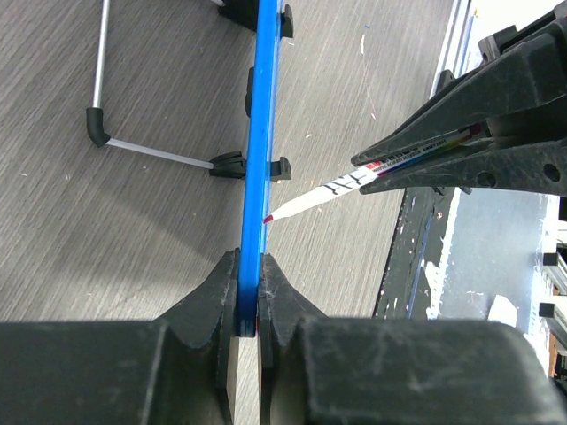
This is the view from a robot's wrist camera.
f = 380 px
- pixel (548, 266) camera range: 85.4cm
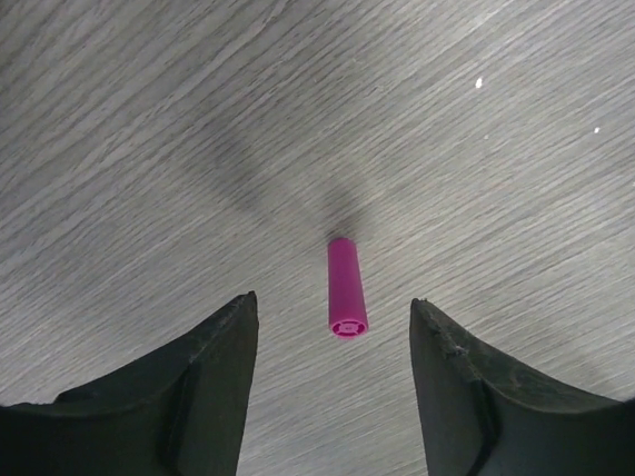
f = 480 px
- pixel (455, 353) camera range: 9.3cm
